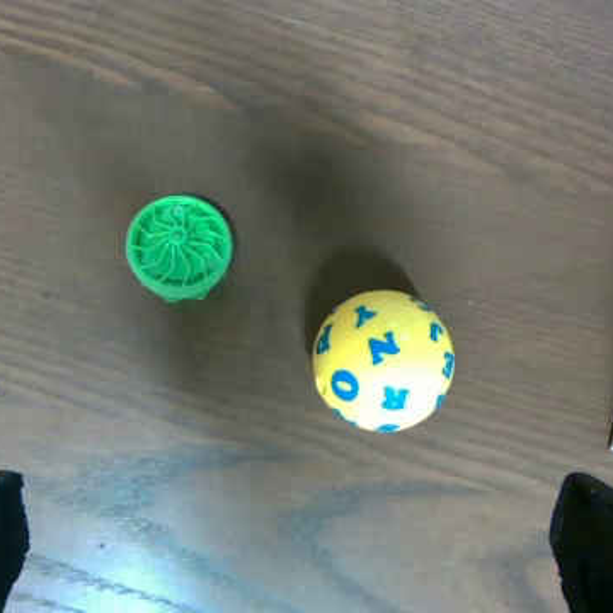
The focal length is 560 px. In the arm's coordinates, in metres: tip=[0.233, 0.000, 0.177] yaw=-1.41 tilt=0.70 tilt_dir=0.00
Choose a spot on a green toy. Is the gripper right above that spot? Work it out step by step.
Green toy: at (177, 235)
Where the gripper would land: (228, 461)
Error right in the image ≈ -0.030 m
Error up in the image ≈ 0.108 m
Image right, in the arm's axes = (cos(yaw), sin(yaw)) = (cos(-1.41), sin(-1.41)) = (0.160, -0.987)
Image up, in the arm's axes = (-sin(yaw), cos(yaw)) = (0.987, 0.160)
Move = error right * image right + error up * image up = -0.030 * (0.160, -0.987) + 0.108 * (0.987, 0.160) = (0.102, 0.047) m
Goal = tip + move = (0.233, 0.000) + (0.102, 0.047) = (0.335, 0.047) m
Distance to move = sqrt(0.102^2 + 0.047^2) = 0.112 m
Lined up (within 0.02 m)? 0.112 >= 0.02, so no
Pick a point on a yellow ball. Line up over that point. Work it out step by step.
Yellow ball: at (382, 351)
Where the gripper would land: (228, 461)
Error right in the image ≈ 0.060 m
Error up in the image ≈ 0.047 m
Image right, in the arm's axes = (cos(yaw), sin(yaw)) = (cos(-1.41), sin(-1.41)) = (0.160, -0.987)
Image up, in the arm's axes = (-sin(yaw), cos(yaw)) = (0.987, 0.160)
Move = error right * image right + error up * image up = 0.060 * (0.160, -0.987) + 0.047 * (0.987, 0.160) = (0.056, -0.052) m
Goal = tip + move = (0.233, 0.000) + (0.056, -0.052) = (0.289, -0.052) m
Distance to move = sqrt(0.056^2 + (-0.052)^2) = 0.076 m
Lined up already (within 0.02 m)? 0.076 >= 0.02, so no
